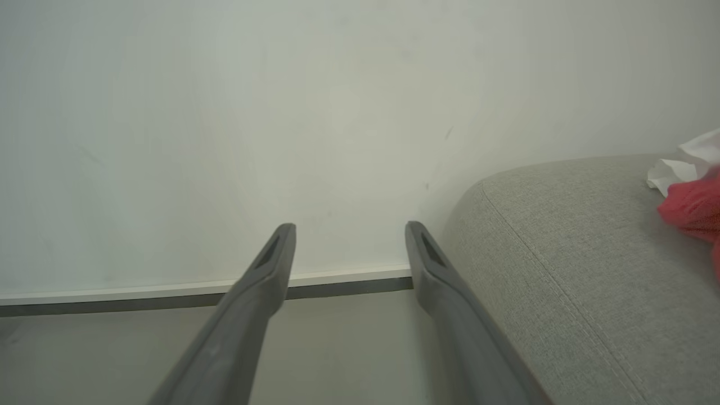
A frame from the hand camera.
Prompt: depth of pixel (129,88)
Response: 373 mm from the camera.

Prompt: For this image, determine the depth of pixel (425,162).
Response: Around 445 mm.

Prompt: 300 mm — is pixel (614,267) closer than that to the camera?
Response: yes

Prompt: Camera distance of pixel (406,382)?
Response: It's 443 mm away.

Prompt: Estimate the distance between the camera and pixel (432,85).
Response: Looks like 385 mm.

